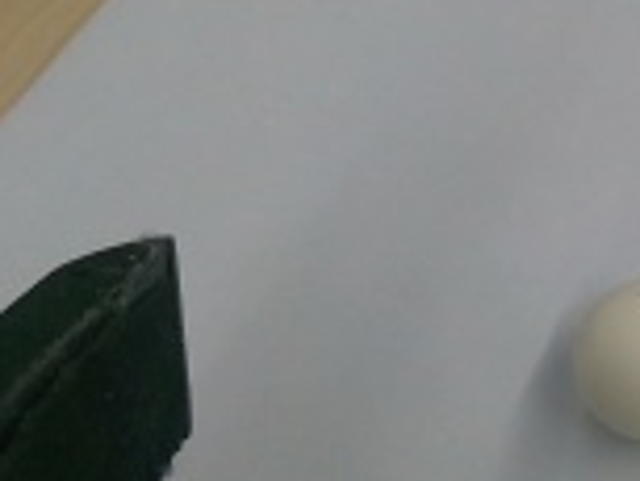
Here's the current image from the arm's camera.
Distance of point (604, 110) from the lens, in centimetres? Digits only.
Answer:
29.2
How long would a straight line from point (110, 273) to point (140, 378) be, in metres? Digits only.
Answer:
0.010
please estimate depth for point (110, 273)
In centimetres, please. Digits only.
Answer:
8.9
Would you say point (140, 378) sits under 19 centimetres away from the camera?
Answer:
yes
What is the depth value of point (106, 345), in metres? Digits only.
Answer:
0.081
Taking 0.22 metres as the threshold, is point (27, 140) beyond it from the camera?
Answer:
yes
